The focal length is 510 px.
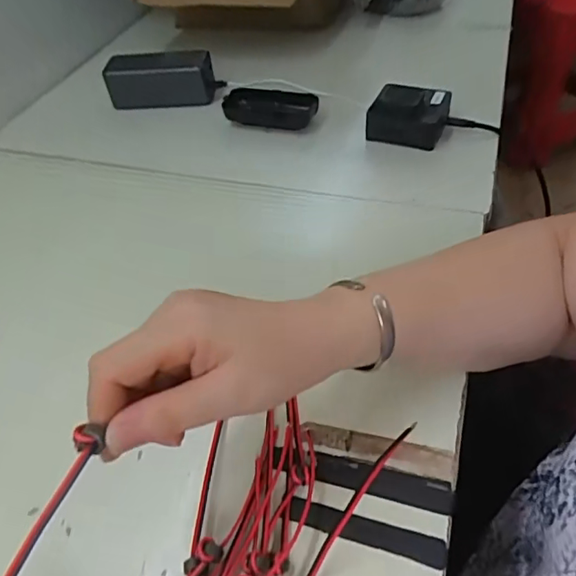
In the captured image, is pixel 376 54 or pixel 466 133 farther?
pixel 376 54

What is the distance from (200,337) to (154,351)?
0.021 metres

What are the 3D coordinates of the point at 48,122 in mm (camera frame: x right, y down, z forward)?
(-331, -228, 710)

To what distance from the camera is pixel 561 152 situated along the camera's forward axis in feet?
4.704

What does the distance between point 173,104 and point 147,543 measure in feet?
1.678

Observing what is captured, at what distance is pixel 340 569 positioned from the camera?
0.289m

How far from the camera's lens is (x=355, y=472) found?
12.69 inches

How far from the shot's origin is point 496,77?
894mm

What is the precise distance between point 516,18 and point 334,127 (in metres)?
0.385

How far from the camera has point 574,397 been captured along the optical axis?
0.564 metres

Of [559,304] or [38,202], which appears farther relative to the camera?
[38,202]

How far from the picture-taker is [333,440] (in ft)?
1.114

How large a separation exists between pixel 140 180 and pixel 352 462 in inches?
14.43

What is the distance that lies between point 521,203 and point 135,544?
53.56 inches

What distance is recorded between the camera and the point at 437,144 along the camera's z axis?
537 mm

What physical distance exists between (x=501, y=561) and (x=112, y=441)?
38.4 centimetres

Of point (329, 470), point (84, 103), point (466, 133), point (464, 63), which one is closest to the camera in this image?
point (329, 470)

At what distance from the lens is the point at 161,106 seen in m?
0.643

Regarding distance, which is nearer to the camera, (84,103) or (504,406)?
(504,406)

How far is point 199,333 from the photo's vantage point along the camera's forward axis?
234 millimetres

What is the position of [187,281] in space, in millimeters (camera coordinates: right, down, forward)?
(-113, -7, 573)

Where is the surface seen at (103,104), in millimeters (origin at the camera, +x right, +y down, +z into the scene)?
(-247, -246, 688)

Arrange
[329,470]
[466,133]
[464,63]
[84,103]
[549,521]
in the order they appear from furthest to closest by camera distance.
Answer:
[464,63]
[84,103]
[466,133]
[329,470]
[549,521]
